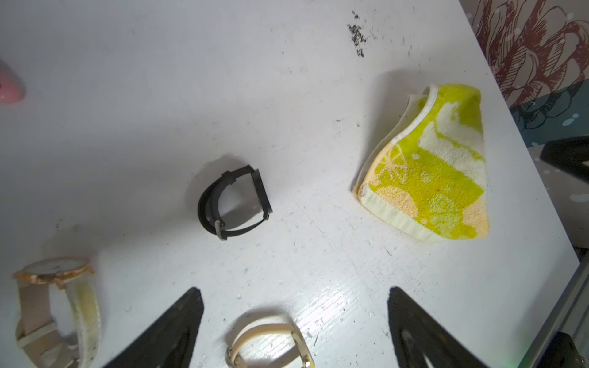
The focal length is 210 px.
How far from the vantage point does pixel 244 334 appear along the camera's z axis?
17.6 cm

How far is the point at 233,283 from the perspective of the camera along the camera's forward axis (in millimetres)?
188

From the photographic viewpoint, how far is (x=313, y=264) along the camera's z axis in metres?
0.215

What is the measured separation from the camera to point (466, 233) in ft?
0.764

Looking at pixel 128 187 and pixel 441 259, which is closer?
pixel 128 187

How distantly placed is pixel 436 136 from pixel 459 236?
0.366 ft

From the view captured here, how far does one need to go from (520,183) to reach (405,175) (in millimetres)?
292

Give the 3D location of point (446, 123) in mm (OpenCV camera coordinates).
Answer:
(178, -62, 240)

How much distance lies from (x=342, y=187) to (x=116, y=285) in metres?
0.223

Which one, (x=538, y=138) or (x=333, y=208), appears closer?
(x=333, y=208)

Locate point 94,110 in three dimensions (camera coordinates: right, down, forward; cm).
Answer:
(-16.9, -5.5, 17.6)

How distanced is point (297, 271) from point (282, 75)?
0.670 ft

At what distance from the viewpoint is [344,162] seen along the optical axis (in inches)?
9.84

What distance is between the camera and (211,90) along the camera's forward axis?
0.211 m

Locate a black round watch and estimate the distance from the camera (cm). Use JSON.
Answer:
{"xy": [234, 202], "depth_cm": 20.0}

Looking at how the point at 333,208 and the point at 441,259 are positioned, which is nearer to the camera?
the point at 333,208

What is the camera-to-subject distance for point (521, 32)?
1.270 feet

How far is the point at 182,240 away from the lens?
18.1cm
